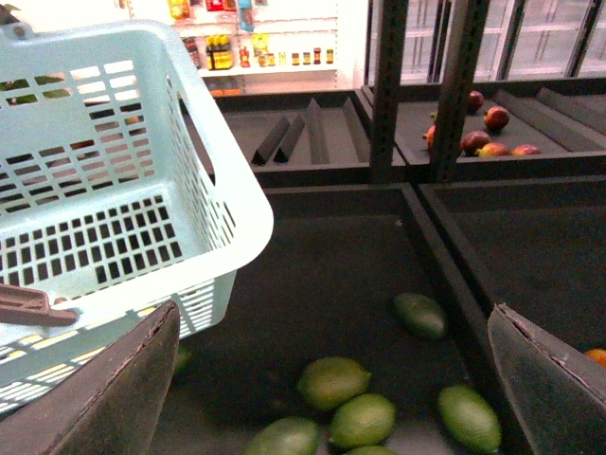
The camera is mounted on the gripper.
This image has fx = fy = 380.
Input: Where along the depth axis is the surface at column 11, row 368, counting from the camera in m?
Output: 0.228 meters.
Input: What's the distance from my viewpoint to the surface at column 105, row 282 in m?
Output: 0.409 meters.
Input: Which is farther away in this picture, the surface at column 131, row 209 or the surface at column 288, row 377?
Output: The surface at column 288, row 377.
